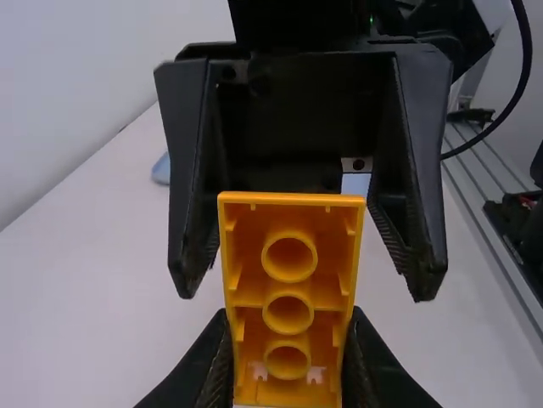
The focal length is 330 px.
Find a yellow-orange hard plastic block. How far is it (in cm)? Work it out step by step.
Pixel: (291, 246)
Edges: (226, 299), (353, 302)
Size in pixels = sqrt((353 - 226)^2 + (302 - 299)^2) = 127 px
Actual size ≈ 3.1 cm
Distance = focal length * actual size / size in pixels = 330 * 3.1 / 127 = 8.1 cm
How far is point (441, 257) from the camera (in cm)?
7.7
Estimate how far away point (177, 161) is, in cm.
9.5
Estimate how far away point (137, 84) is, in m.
0.775
